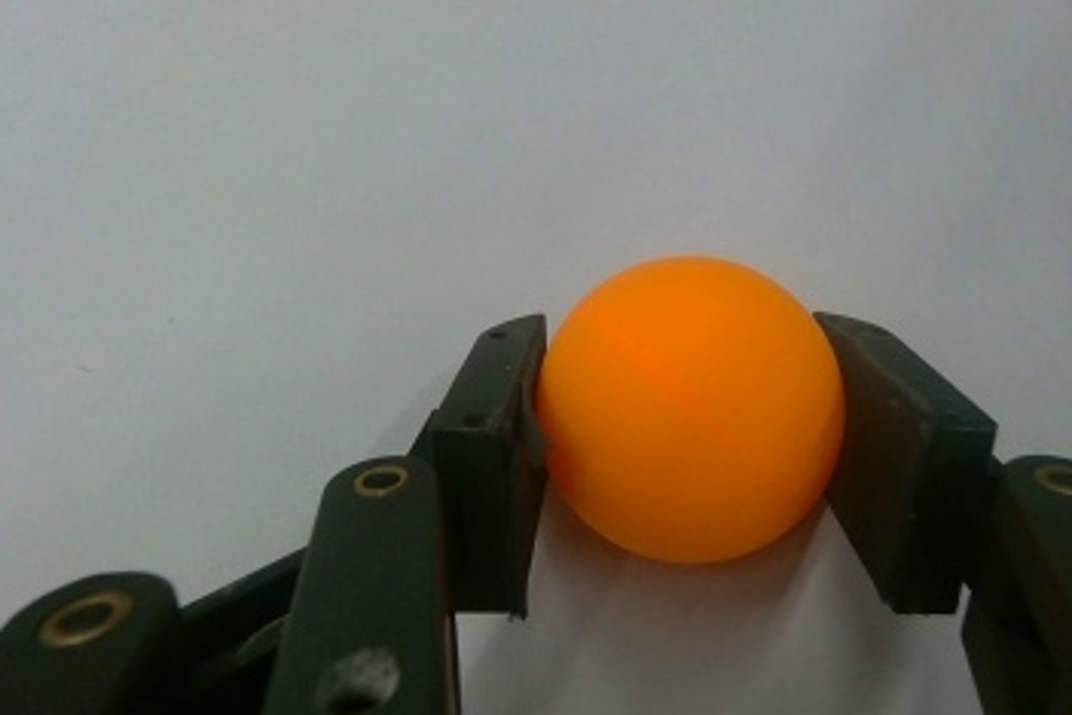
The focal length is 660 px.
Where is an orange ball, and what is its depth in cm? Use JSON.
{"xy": [688, 398], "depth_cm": 7.8}
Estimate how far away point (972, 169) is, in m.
0.133
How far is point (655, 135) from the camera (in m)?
0.141
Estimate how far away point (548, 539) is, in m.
0.094
